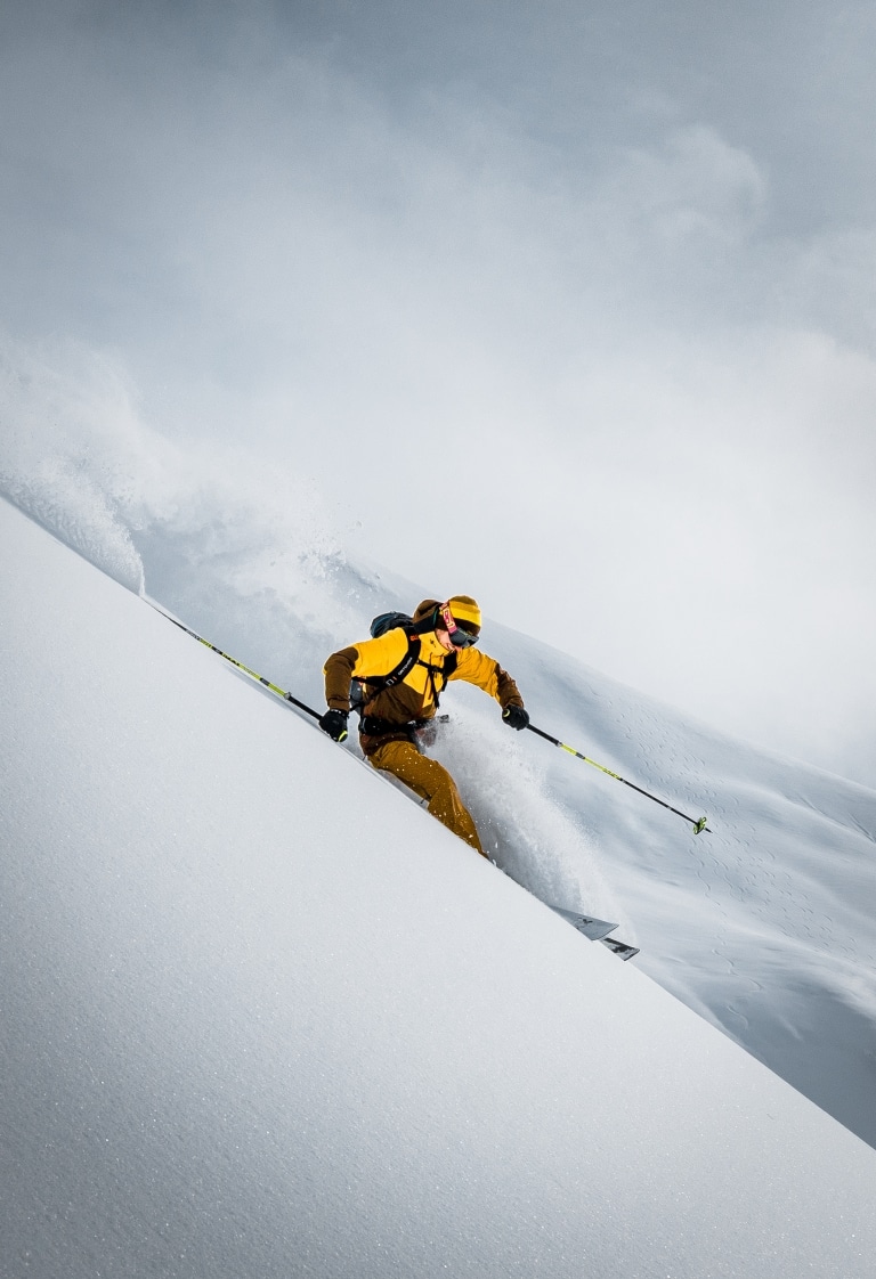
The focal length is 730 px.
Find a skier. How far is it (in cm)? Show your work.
Position in the image: (414, 698)
Endpoints: (419, 605), (439, 820)
Span in the image = sqrt((439 - 419)^2 + (820 - 605)^2) = 216 px
Actual span ≈ 103.8 cm
Distance = focal length * actual span / span in the image = 730 * 103.8 / 216 = 350.8 cm
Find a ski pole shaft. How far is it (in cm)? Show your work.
Position in the image: (630, 784)
Endpoints: (527, 725), (711, 831)
Span in the image = sqrt((711 - 527)^2 + (831 - 725)^2) = 212 px
Actual span ≈ 119.4 cm
Distance = focal length * actual span / span in the image = 730 * 119.4 / 212 = 411.1 cm
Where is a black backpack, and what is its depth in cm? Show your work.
Position in the image: (406, 660)
Endpoints: (353, 709), (435, 619)
Span in the image = sqrt((435 - 353)^2 + (709 - 619)^2) = 122 px
Actual span ≈ 58.5 cm
Distance = focal length * actual span / span in the image = 730 * 58.5 / 122 = 350.0 cm
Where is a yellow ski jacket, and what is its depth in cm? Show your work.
Position in the image: (416, 677)
Endpoints: (324, 674), (513, 682)
Span in the image = sqrt((513 - 324)^2 + (682 - 674)^2) = 189 px
Actual span ≈ 92.4 cm
Distance = focal length * actual span / span in the image = 730 * 92.4 / 189 = 356.9 cm
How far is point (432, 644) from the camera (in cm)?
351.2
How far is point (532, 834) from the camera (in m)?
3.40
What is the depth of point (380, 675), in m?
3.49
